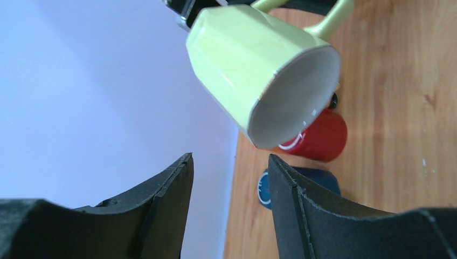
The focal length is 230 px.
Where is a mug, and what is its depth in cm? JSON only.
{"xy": [265, 63], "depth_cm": 13.3}
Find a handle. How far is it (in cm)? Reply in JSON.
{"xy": [323, 29], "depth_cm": 15.1}
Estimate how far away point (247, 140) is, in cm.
66.5
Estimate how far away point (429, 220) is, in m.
0.03
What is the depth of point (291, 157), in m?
0.48
